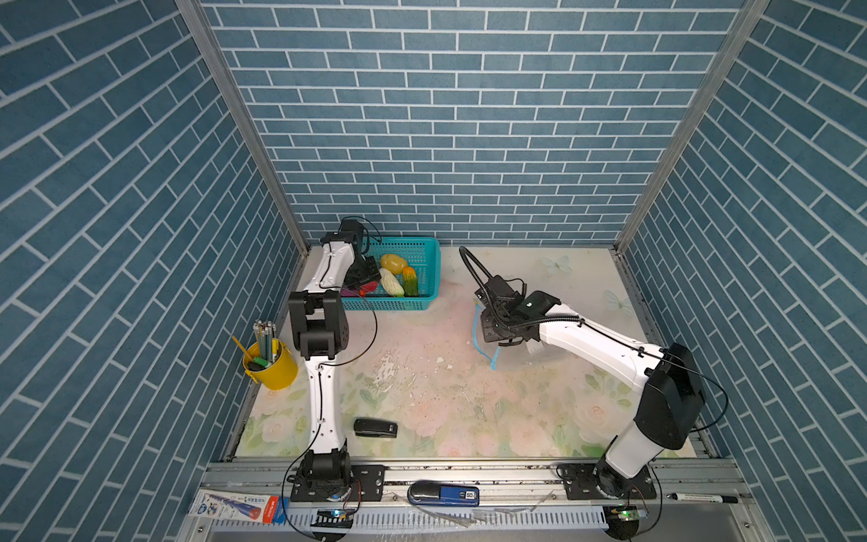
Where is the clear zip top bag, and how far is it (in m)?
(501, 355), 0.811 m
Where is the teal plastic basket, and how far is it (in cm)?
(423, 254), 114.4 cm
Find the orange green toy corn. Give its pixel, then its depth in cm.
(409, 278), 108.0 cm
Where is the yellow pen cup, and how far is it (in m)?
(282, 374), 0.823 m
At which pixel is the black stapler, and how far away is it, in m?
(364, 427), 0.799 m
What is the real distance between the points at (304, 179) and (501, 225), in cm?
67.4
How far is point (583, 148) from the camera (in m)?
0.98
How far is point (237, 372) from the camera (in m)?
0.88
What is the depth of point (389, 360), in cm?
94.6
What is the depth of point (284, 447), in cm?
80.5
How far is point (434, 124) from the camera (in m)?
0.92
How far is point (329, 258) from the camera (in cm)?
72.8
